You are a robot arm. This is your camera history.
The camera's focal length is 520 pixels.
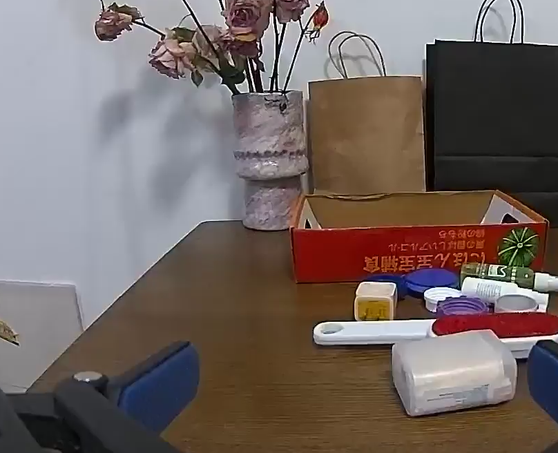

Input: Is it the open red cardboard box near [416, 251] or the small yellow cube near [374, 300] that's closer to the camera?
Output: The small yellow cube
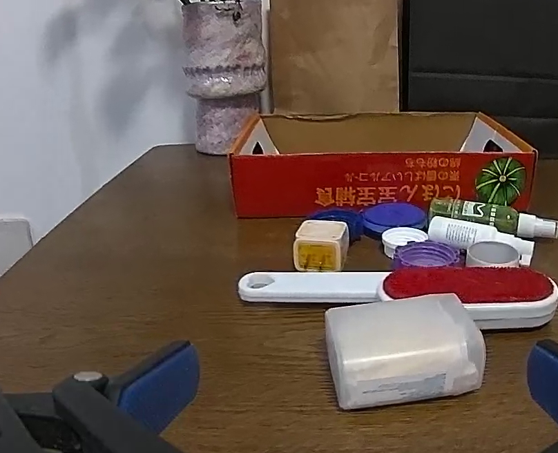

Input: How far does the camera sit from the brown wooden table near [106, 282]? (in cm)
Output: 44.8 cm
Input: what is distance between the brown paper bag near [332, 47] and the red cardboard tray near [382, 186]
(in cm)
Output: 33.8 cm
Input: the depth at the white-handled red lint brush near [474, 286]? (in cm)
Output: 34.2 cm
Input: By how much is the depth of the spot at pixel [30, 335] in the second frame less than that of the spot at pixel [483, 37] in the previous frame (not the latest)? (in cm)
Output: 50.5 cm
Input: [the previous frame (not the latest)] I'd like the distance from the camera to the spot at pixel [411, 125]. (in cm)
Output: 87.9 cm
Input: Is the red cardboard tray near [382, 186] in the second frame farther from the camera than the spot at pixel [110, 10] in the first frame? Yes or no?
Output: No
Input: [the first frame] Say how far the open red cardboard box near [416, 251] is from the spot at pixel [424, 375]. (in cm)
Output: 29.1 cm
